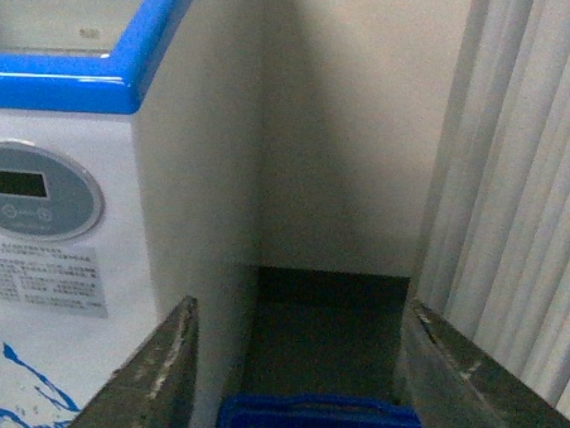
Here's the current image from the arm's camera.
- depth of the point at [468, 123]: 27.8 inches
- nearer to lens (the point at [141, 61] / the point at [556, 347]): The point at [141, 61]
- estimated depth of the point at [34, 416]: 18.4 inches
